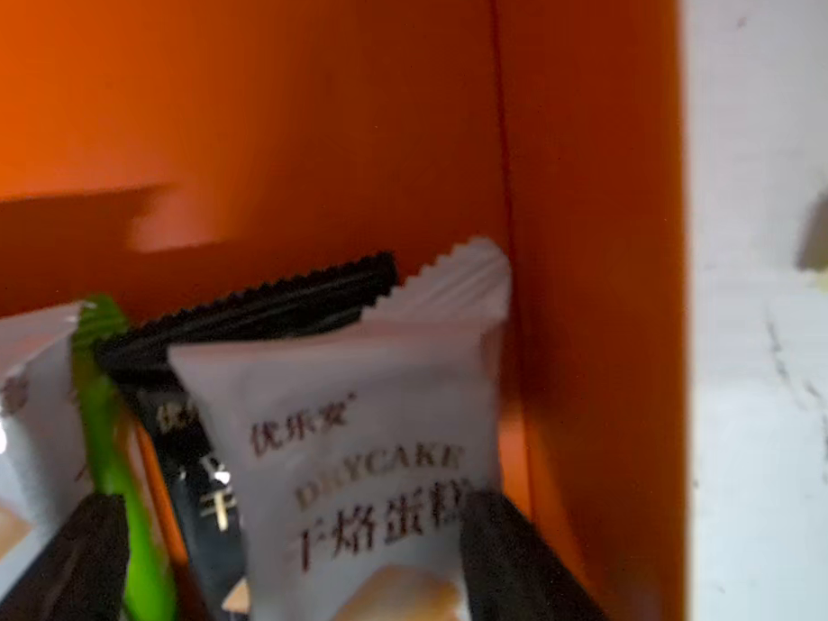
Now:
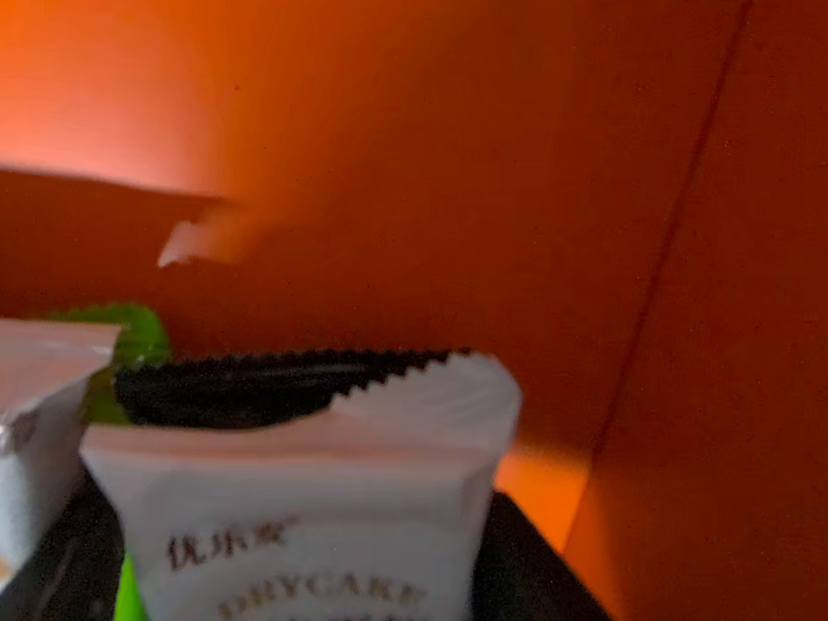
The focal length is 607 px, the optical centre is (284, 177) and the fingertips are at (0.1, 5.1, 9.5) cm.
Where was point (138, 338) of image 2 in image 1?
[101, 322]
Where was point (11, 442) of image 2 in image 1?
[5, 405]
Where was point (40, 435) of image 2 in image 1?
[33, 401]
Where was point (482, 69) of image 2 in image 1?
[302, 4]
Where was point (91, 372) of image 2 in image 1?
[65, 339]
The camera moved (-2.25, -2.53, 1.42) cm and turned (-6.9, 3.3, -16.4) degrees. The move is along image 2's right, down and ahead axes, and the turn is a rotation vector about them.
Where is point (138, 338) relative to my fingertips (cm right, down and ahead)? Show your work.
In image 1: (101, 322)
Lens distortion: small
Corrected for the turn = (101, 322) rotated by (6.9, -3.3, 16.4) degrees = (42, 187)
Disparity in y = 187 - 338 = -151 px
Pixels from centre = 187 - 177 = 10 px
Depth = (focal length × move down - pixels from centre × move ahead) / disparity = (607 × (-2.53) - 10 × 1.42) / (-151) = (-1535.71 - 14.2) / (-151) = -1549.91 / (-151) = 10.3 cm
Right of the camera ≈ -2.5 cm
Down from the camera ≈ 2.5 cm
Offset = (right, down, depth) - fingertips = (-2.5, 2.5, 10.3) - (0.1, 5.1, 9.5) = (-2.6, -2.6, 0.8) cm
Would closing now pinch that exact spot? no
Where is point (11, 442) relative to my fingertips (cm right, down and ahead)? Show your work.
In image 1: (5, 405)
Lens distortion: small
Corrected for the turn = (5, 405) rotated by (6.9, -3.3, 16.4) degrees = (-73, 240)
Disparity in y = 240 - 442 = -202 px
Pixels from centre = 240 - 177 = 63 px
Depth = (focal length × move down - pixels from centre × move ahead) / disparity = (607 × (-2.53) - 63 × 1.42) / (-202) = (-1535.71 - 89.46) / (-202) = -1625.17 / (-202) = 8.0 cm
Right of the camera ≈ -3.6 cm
Down from the camera ≈ 3.3 cm
Offset = (right, down, depth) - fingertips = (-3.6, 3.3, 8.0) - (0.1, 5.1, 9.5) = (-3.7, -1.8, -1.5) cm
Would closing now pinch that exact spot? no
